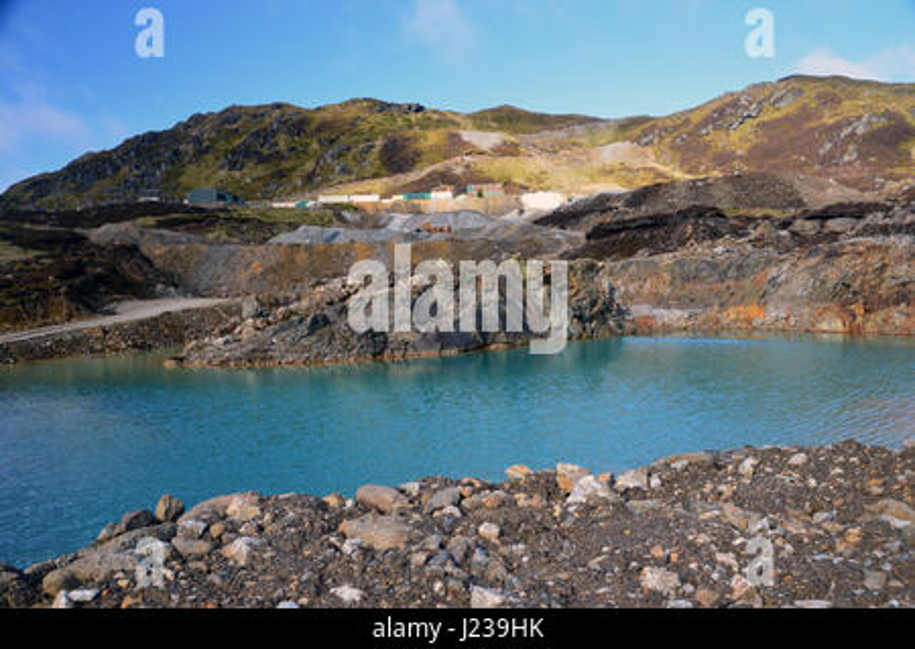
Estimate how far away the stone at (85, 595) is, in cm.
825.8
